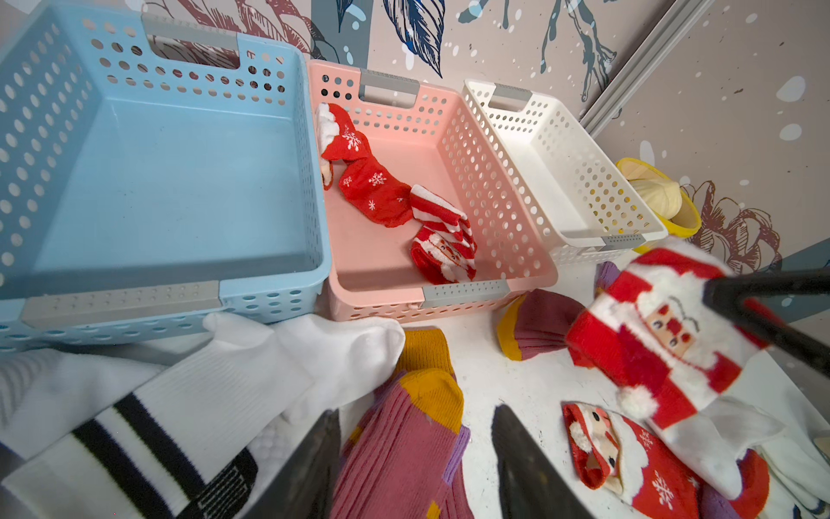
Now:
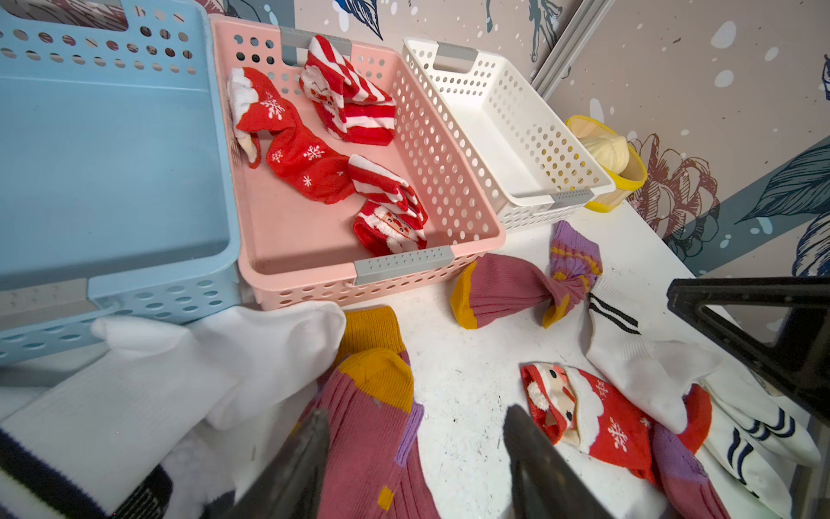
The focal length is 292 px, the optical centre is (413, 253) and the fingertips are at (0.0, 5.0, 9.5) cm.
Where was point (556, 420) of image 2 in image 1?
[599, 464]
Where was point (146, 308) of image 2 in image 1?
[245, 308]
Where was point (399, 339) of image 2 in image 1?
[448, 361]
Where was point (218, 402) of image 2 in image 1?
[295, 399]
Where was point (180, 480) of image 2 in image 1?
[264, 463]
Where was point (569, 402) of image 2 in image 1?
[612, 448]
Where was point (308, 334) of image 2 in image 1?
[369, 347]
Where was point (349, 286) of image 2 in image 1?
[412, 308]
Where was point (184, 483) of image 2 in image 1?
[268, 467]
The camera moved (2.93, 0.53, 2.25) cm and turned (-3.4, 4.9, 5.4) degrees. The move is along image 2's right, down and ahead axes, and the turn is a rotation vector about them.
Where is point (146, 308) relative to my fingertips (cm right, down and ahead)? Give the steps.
Match in image 1: (245, 308)
Lens distortion: small
Corrected for the turn = (245, 308) rotated by (3.4, -4.9, -5.4) degrees = (218, 310)
Disparity in x = 218 − 146 = 72 px
Pixels from centre = 218 − 413 = -195 px
Depth = (focal length × move right − pixels from centre × move ahead) / disparity = (292 × 2.93 − (-195) × 2.25) / 72 = (855.56 − (-438.75)) / 72 = 1294.31 / 72 = 18.0 cm
Right of the camera ≈ -16.5 cm
Down from the camera ≈ 3.2 cm
Offset = (right, down, depth) − fingertips = (-16.5, 3.2, 18.0) − (0.0, 5.0, 9.5) = (-16.5, -1.8, 8.5) cm
Between the fingers? no
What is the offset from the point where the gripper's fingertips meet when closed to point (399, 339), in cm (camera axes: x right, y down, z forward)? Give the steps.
Match in image 1: (448, 361)
Lens distortion: small
Corrected for the turn = (448, 361) rotated by (3.4, -4.9, -5.4) degrees = (431, 338)
Disparity in x = 431 − 399 = 32 px
Pixels from centre = 431 − 413 = 18 px
Depth = (focal length × move right − pixels from centre × move ahead) / disparity = (292 × 2.93 − 18 × 2.25) / 32 = (855.56 − 40.5) / 32 = 815.06 / 32 = 25.5 cm
Right of the camera ≈ -1.2 cm
Down from the camera ≈ 7.0 cm
Offset = (right, down, depth) − fingertips = (-1.2, 7.0, 25.5) − (0.0, 5.0, 9.5) = (-1.2, 2.0, 16.0) cm
Between the fingers? no
